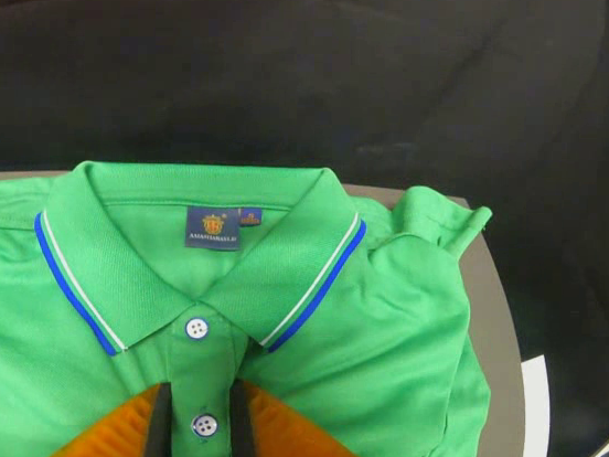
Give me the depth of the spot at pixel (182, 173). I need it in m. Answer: 0.205 m
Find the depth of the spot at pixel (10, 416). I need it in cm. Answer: 9.7 cm
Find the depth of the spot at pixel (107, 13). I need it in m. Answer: 0.352 m
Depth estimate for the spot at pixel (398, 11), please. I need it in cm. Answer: 43.9 cm
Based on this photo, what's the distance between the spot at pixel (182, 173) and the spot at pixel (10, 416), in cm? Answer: 18.5 cm
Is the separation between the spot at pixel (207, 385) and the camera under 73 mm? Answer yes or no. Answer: No
